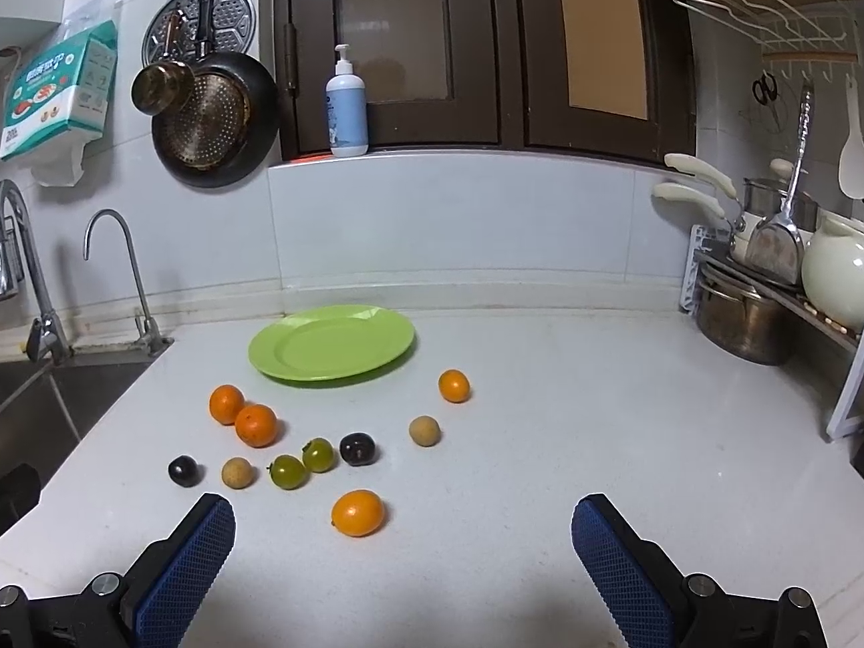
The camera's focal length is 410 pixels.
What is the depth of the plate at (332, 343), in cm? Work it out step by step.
Physical size ≈ 21.6 cm
Opposite edges: (249, 360), (414, 329)
Apparent size = √((414 - 249)² + (360 - 329)²) = 168 px
Distance from the camera = focal length · physical size / apparent size = 410 · 21.6 / 168 = 52.7 cm
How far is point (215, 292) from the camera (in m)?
0.657
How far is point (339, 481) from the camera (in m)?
0.332
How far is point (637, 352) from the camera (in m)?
0.503
